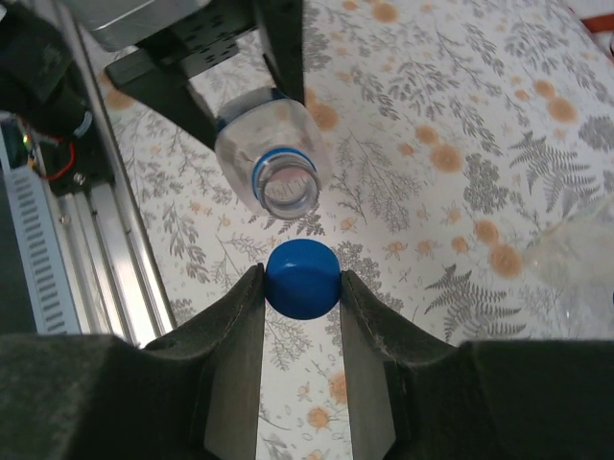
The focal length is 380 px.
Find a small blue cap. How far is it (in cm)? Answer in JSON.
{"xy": [303, 270], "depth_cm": 13.5}
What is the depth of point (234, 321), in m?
0.086
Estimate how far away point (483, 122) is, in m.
0.512
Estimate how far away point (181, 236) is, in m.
0.436
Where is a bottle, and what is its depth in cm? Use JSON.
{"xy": [271, 153], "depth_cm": 16.5}
